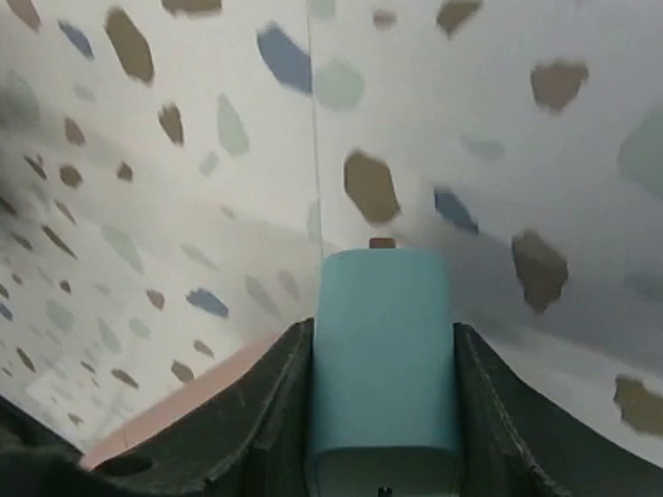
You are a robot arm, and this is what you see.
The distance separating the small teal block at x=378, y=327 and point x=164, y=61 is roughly 8.7 centimeters.
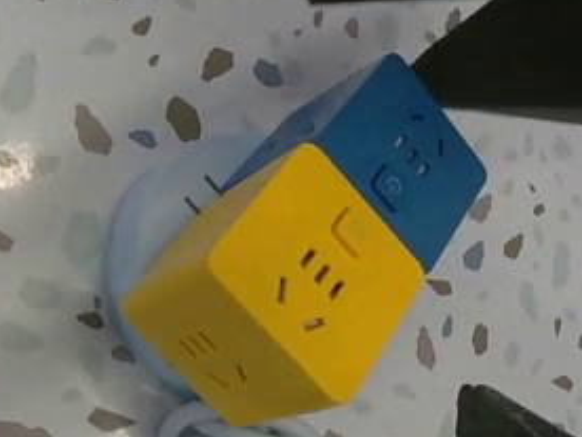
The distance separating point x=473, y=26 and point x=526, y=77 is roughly 2.8 centimeters.
